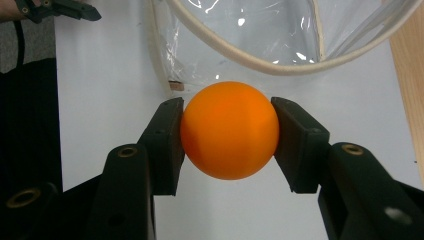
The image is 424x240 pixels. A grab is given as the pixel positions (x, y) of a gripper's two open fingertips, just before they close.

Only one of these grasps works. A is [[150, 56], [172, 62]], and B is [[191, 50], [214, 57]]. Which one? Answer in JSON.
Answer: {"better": "A", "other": "misses"}

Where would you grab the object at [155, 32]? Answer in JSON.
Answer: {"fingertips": [[145, 50], [177, 61]]}

